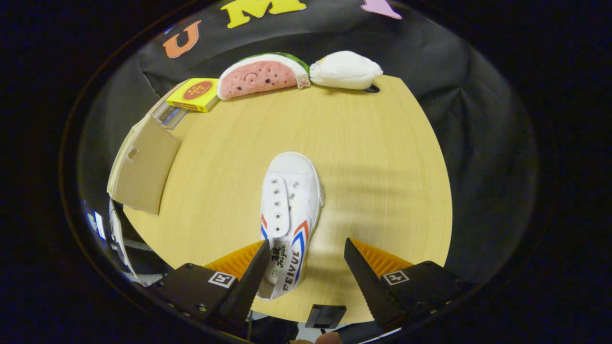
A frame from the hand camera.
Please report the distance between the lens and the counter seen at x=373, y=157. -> about 0.242m
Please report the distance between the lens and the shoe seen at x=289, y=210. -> about 0.175m
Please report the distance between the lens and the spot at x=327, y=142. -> about 0.271m
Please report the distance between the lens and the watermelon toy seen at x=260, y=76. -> about 0.318m
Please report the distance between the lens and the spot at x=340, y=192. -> about 0.223m
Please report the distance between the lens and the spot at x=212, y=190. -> about 0.257m
